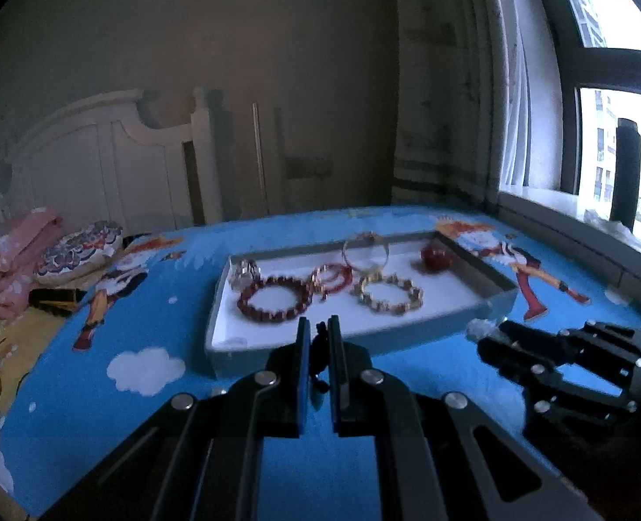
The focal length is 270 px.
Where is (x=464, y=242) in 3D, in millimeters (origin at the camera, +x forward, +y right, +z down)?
(410, 242, -30)

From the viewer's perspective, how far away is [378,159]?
1022mm

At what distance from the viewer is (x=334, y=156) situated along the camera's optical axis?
995 mm

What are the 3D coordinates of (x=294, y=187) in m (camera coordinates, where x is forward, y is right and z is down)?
(1.020, -0.099, -0.281)

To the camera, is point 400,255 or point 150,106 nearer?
point 400,255

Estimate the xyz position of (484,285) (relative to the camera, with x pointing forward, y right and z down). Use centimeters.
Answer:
(27.2, 19.1, 2.9)

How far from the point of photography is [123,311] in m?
0.274

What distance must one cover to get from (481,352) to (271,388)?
0.142 m

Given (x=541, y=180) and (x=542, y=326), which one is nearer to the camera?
(x=542, y=326)

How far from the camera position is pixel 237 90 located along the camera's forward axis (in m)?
0.833

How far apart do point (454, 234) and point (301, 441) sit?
423 mm

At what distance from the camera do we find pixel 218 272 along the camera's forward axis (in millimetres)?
361

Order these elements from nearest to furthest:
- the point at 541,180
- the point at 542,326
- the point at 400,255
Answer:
1. the point at 542,326
2. the point at 400,255
3. the point at 541,180

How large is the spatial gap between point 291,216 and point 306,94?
0.616 metres

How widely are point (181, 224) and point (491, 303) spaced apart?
41.28 inches

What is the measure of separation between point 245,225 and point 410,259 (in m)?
0.327

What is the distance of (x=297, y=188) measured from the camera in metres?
1.023

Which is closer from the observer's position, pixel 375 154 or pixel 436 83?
pixel 436 83

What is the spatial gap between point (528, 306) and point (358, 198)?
0.894m

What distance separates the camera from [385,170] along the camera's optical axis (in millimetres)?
1045

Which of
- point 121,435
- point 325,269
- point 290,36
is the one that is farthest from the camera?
point 290,36

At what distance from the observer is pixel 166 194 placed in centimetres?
90.6

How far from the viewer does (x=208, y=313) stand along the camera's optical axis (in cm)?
27.3
